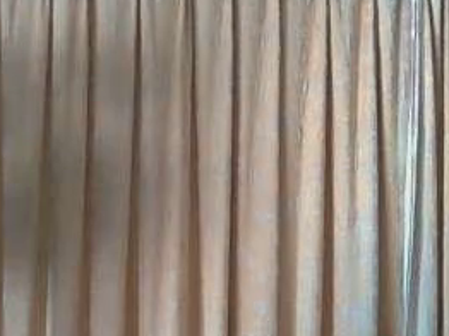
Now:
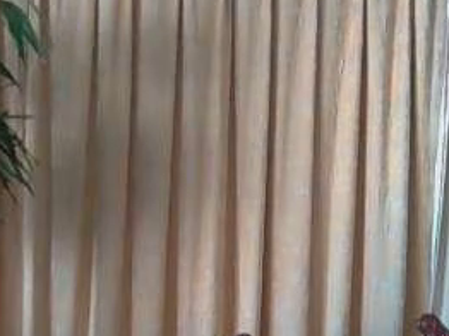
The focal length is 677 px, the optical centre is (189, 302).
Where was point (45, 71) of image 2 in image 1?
out of view
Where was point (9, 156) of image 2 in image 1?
out of view
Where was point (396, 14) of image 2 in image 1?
[360, 35]
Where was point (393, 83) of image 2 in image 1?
[359, 104]
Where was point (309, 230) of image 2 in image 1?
[276, 257]
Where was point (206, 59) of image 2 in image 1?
[166, 80]
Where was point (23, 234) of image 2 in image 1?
out of view
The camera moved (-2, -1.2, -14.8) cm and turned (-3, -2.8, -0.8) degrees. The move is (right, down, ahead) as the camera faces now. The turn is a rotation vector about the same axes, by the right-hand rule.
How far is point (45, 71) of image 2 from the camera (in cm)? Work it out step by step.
Same point in image 1: out of view, so can't triangulate
Depth: about 260.5 cm
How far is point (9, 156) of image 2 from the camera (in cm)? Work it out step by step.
Same point in image 1: out of view, so can't triangulate
Depth: about 215.0 cm
